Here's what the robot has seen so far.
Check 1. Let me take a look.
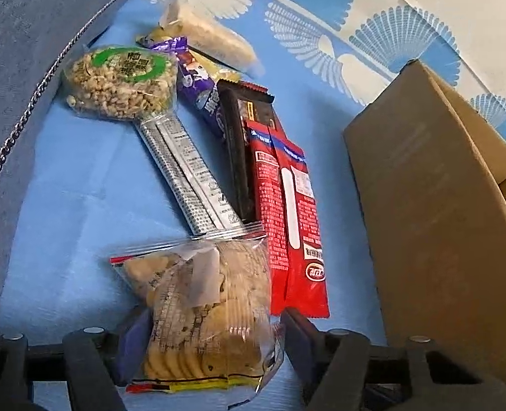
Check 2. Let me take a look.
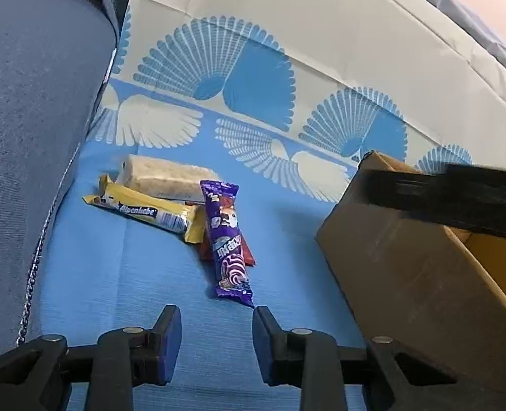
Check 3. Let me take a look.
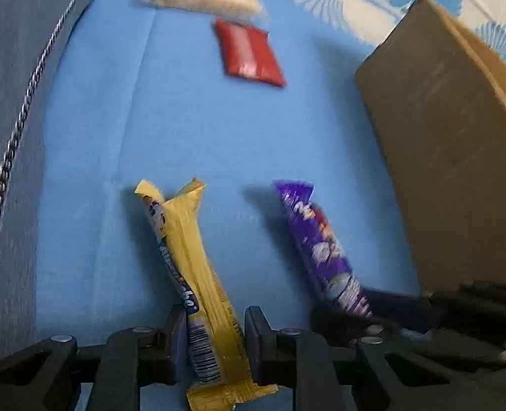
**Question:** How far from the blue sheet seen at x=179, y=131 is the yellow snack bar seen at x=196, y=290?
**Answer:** 0.126 meters

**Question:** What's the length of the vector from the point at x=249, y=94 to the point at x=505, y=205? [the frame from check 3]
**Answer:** 0.212 meters

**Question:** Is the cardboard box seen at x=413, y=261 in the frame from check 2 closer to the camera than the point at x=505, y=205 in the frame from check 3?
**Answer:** no

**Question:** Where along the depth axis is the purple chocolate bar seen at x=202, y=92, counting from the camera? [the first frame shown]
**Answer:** 0.289 meters

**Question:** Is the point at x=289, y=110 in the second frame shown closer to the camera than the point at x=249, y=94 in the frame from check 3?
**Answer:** no

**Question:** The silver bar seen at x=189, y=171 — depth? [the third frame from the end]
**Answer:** 0.246 meters

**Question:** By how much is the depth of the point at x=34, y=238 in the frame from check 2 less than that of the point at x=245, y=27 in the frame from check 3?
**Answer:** 0.144 meters

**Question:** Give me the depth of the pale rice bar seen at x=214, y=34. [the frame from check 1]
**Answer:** 0.339 meters

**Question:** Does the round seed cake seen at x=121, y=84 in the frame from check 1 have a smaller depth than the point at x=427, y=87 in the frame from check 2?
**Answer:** yes

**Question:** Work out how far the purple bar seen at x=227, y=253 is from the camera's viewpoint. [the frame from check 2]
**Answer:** 0.311 meters

